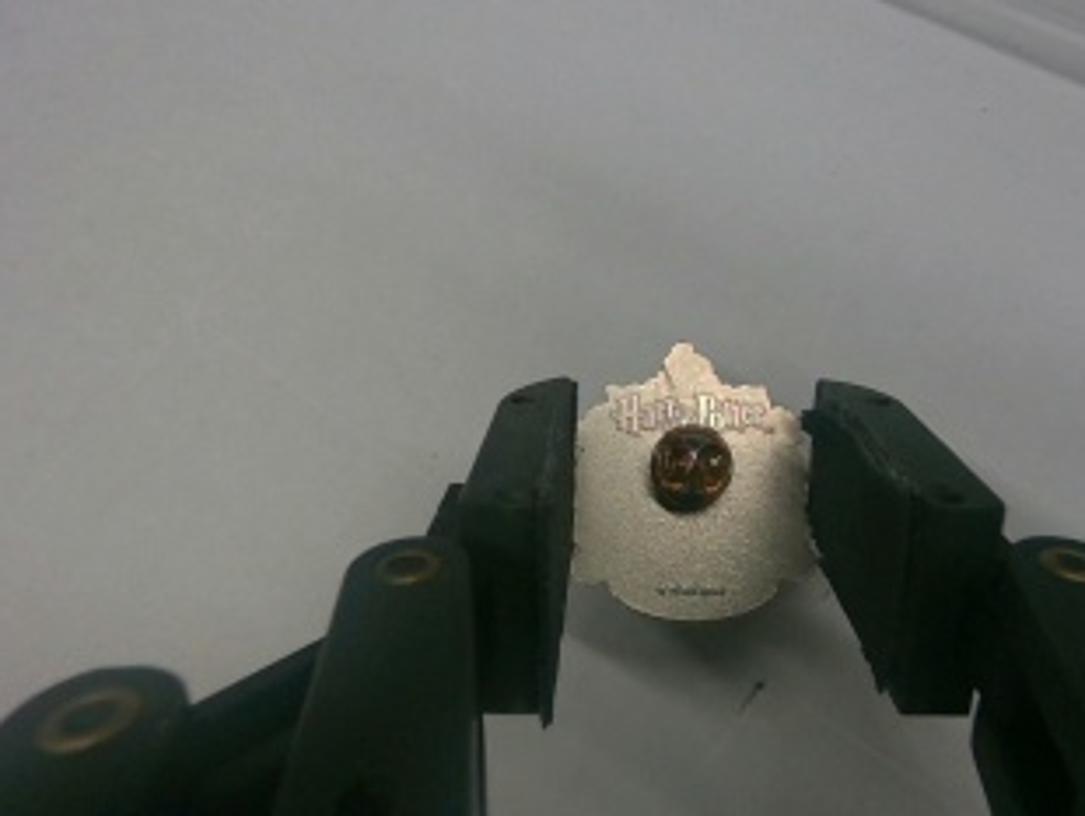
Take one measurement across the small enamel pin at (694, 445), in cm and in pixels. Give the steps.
True span ≈ 3.3 cm
Endpoints: (694, 351), (694, 618)
Span in pixels = 618 - 351 = 267 px
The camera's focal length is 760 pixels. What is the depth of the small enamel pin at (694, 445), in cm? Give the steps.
Distance = focal length × true span / span in pixels = 760 × 3.3 / 267 = 9.4 cm
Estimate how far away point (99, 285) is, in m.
0.146
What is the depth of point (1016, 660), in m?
0.062
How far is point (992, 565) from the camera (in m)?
0.069
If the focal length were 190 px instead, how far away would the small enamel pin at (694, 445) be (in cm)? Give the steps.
Distance = focal length × true span / span in pixels = 190 × 3.3 / 267 = 2.3 cm
